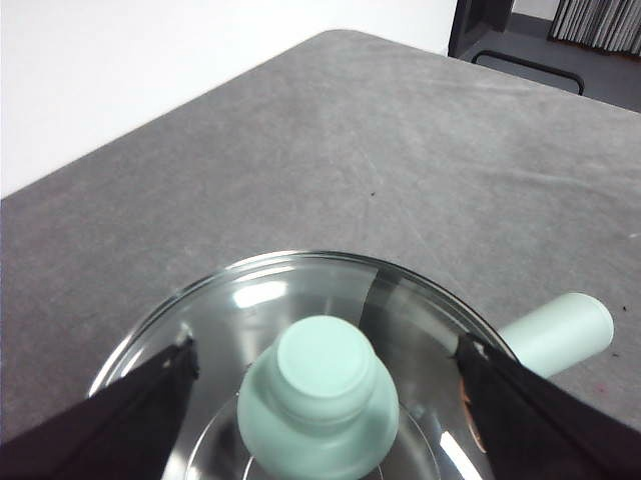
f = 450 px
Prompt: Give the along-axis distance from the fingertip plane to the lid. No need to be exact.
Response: 65 mm

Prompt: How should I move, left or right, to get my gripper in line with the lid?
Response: left

